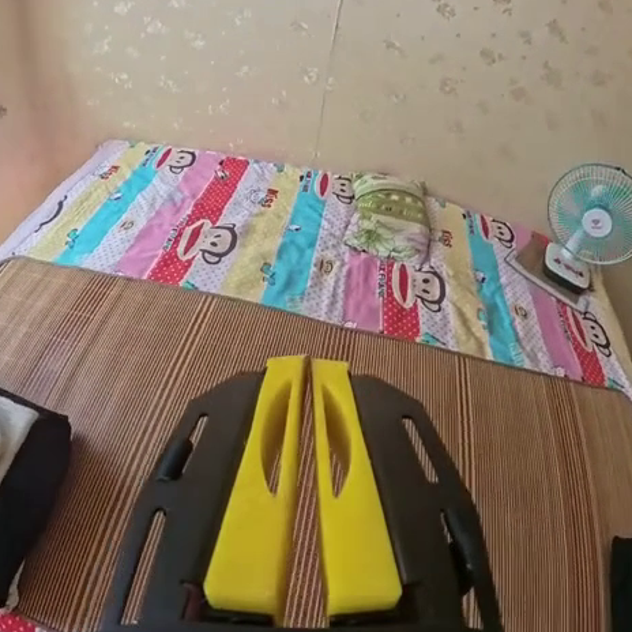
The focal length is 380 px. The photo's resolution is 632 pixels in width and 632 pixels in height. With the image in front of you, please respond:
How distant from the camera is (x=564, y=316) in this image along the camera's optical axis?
4.629ft

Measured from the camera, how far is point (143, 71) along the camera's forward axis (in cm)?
156.4

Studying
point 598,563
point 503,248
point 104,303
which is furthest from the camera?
point 503,248

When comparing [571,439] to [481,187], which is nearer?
[571,439]

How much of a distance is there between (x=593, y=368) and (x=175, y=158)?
2.081 metres

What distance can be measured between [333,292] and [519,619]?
1.097 meters

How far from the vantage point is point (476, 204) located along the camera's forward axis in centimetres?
179.7

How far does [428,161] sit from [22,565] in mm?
2063

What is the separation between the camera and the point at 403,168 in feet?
5.716

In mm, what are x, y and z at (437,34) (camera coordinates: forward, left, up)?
(1285, -481, 1143)

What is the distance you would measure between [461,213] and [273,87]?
41.36 inches

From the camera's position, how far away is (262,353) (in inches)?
40.11

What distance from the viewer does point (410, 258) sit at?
1.460 metres

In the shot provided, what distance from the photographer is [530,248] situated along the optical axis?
1.708 meters

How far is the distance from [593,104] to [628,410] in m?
1.292

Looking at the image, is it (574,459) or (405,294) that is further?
(405,294)

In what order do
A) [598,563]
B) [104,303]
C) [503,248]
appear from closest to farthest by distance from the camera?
[598,563] → [104,303] → [503,248]

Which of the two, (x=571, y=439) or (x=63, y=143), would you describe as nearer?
(x=571, y=439)

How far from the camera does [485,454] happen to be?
948mm

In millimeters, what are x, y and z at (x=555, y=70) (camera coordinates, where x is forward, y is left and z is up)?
(1254, -983, 1058)

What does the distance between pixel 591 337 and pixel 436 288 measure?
0.719 m

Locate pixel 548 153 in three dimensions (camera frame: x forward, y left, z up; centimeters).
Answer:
(151.9, -106.1, 78.0)

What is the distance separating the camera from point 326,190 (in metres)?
1.709
